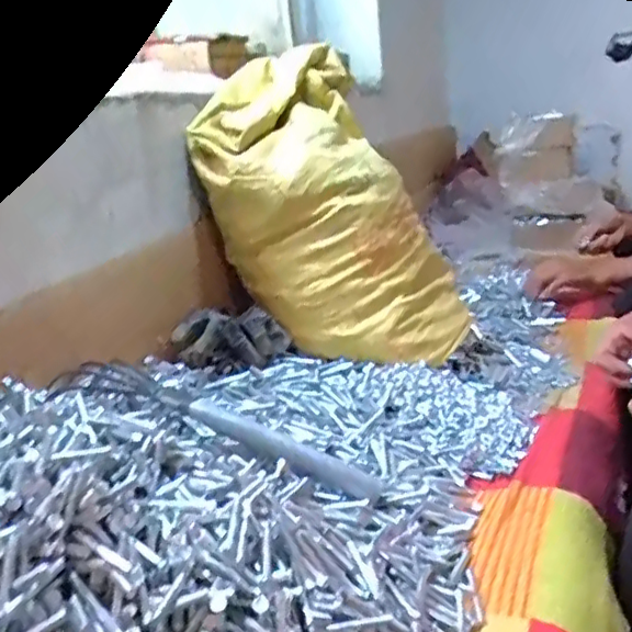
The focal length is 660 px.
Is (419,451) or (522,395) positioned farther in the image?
(522,395)

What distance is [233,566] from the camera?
1.483 feet

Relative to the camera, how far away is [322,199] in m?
0.865

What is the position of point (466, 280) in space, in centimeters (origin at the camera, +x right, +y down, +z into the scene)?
(29.8, -7.0, 130.9)

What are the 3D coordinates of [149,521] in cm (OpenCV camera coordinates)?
(-11.9, 14.7, 47.3)

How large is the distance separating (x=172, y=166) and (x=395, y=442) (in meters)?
0.442

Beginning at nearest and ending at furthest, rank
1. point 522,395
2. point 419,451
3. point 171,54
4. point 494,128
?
point 419,451
point 522,395
point 171,54
point 494,128

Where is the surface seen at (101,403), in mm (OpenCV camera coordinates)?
(-190, 77, 588)

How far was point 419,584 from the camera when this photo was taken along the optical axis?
20.82 inches

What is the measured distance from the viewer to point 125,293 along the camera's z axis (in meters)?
0.759

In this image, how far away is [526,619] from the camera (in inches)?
20.16

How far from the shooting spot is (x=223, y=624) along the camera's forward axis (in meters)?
0.439

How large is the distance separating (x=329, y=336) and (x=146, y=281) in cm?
24.9

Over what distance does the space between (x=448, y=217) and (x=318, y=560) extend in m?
1.815

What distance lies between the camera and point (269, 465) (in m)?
0.603

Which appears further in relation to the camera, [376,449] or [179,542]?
[376,449]

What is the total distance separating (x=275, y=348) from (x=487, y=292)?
0.603 meters

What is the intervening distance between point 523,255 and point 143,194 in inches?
55.96

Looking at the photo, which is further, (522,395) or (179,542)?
(522,395)

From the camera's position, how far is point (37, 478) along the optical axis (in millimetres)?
442

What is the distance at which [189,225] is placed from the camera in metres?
0.879

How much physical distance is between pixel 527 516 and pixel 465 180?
212.8cm

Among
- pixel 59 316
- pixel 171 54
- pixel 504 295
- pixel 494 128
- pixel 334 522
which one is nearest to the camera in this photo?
pixel 334 522
